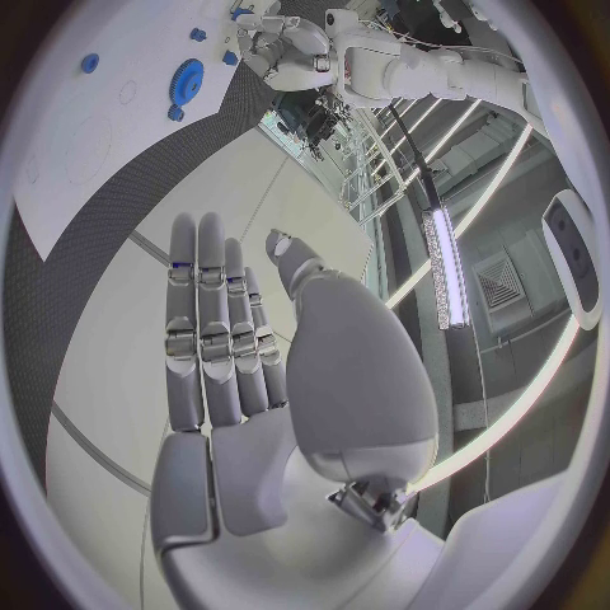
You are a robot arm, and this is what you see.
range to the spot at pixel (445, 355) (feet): 6
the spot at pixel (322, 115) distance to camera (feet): 5
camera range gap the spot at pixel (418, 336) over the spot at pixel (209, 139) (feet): 6
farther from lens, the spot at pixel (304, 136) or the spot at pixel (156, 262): spot at pixel (304, 136)
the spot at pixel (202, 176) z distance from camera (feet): 4
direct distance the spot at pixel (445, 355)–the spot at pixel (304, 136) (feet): 9
